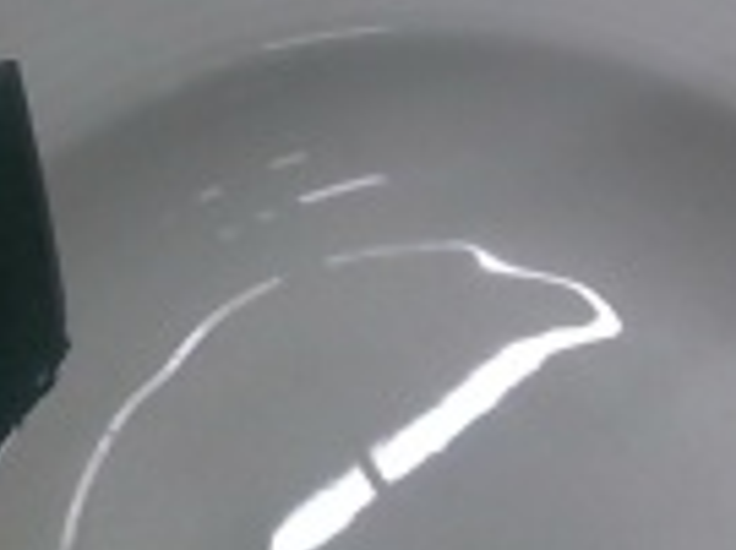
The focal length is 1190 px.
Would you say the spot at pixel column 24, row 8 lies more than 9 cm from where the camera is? yes
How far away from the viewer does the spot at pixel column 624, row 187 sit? 17.2 cm
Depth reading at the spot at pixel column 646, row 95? 16.8 cm
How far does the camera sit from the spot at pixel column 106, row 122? 16.3 cm
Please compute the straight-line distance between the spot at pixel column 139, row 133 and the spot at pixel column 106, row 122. 0.4 cm
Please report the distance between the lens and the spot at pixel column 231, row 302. 17.0 cm
